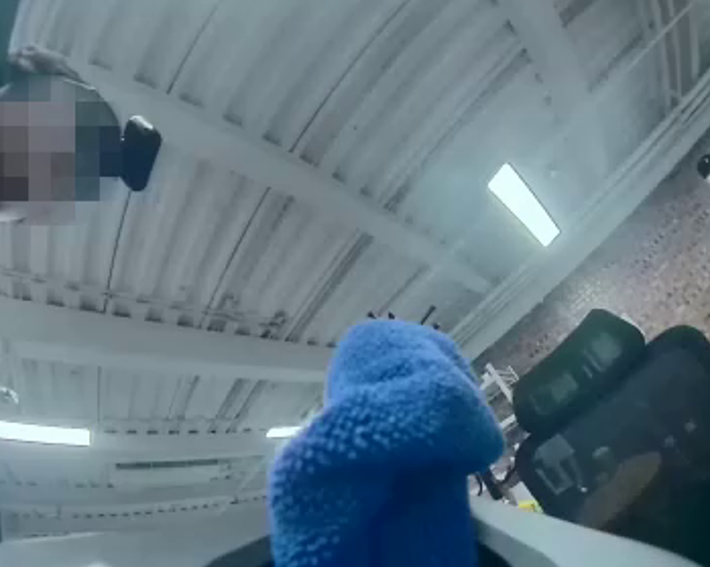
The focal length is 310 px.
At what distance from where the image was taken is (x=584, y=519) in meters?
0.381

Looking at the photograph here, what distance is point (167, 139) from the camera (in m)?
1.216

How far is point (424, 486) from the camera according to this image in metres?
0.060

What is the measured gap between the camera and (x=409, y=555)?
0.168 feet

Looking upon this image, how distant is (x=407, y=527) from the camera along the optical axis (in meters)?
0.055

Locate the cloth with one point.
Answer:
[379, 511]

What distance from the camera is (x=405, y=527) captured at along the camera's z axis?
5.5cm

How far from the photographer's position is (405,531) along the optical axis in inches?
2.15
